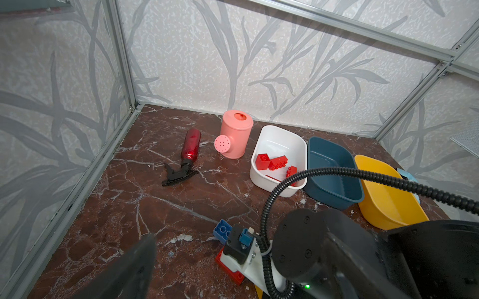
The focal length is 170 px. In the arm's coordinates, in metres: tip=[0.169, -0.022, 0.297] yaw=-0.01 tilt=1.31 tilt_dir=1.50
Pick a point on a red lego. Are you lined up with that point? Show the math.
Red lego: at (263, 160)
Spot straight below the gripper: below the picture
Error right in the picture ≈ 0.141 m
Error up in the picture ≈ 0.326 m
Picture right, in the arm's axes = (cos(yaw), sin(yaw)) = (cos(-0.01), sin(-0.01)) = (1.000, -0.010)
Picture up, in the arm's axes = (-sin(yaw), cos(yaw)) = (0.010, 1.000)
Move = error right · picture right + error up · picture up = 0.141 · (1.000, -0.010) + 0.326 · (0.010, 1.000) = (0.144, 0.325) m
Target = tip + move = (0.169, -0.022) + (0.144, 0.325) = (0.313, 0.303) m
Distance to move = √(0.144² + 0.325²) = 0.355 m
Lined up (within 0.02 m)? 0.355 ≥ 0.02, so no
